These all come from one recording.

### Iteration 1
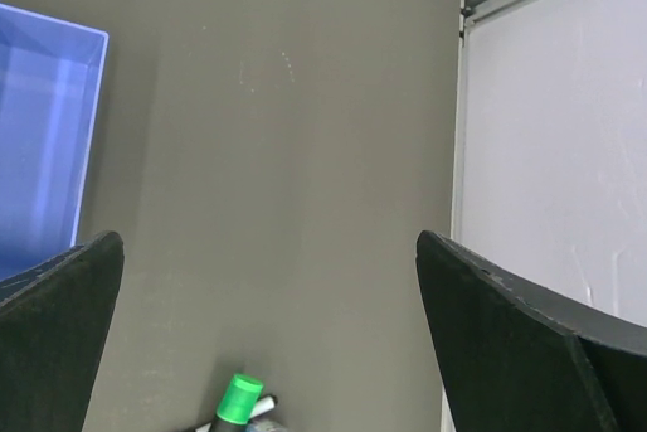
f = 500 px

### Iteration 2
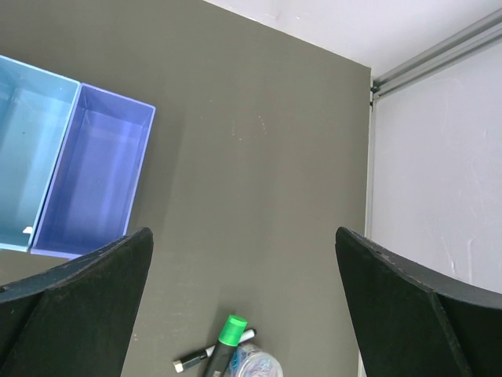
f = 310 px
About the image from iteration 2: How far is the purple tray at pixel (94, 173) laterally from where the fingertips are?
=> left 18.0 centimeters
